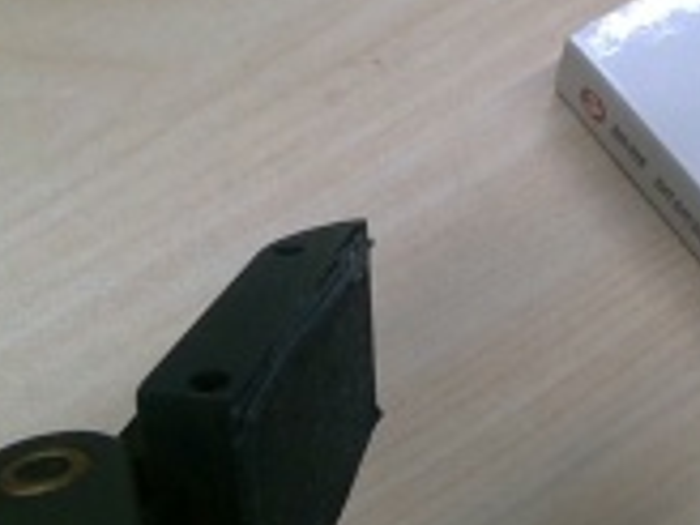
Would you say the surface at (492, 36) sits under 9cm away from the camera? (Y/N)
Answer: N.
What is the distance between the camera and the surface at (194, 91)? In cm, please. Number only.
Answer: 17
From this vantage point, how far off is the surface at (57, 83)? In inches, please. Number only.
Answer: 7
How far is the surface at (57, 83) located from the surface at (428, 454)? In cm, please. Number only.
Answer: 9
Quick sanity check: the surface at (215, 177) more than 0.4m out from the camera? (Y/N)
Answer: N.
